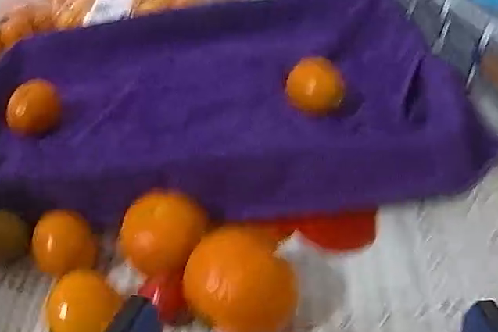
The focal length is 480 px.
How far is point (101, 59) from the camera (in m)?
0.370
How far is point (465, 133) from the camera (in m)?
0.221
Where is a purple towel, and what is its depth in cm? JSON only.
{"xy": [177, 100], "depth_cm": 31.6}
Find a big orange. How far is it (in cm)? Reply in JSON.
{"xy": [164, 226], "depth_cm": 19.5}
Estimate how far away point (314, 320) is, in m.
0.188
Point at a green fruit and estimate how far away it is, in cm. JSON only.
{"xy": [3, 237], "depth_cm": 21.1}
